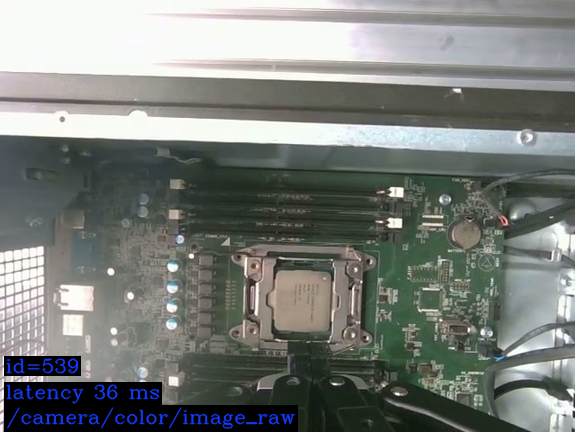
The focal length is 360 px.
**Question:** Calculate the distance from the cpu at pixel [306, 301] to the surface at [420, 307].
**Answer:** 8.6 centimeters

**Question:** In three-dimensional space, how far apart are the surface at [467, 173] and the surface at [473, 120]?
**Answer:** 15.1 centimeters

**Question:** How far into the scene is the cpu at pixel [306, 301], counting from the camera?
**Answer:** 25.2 centimeters

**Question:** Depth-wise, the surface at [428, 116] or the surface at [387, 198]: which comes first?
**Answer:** The surface at [428, 116]

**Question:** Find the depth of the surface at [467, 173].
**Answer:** 24.2 centimeters

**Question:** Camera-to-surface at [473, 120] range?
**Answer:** 10.7 centimeters

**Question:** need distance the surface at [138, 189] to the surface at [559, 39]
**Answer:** 34.2 centimeters

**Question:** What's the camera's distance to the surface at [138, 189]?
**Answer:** 25.9 centimeters

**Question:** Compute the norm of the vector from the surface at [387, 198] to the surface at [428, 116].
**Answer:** 14.7 centimeters

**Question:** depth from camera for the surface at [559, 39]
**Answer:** 27.3 centimeters

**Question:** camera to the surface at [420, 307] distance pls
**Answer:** 26.0 centimeters

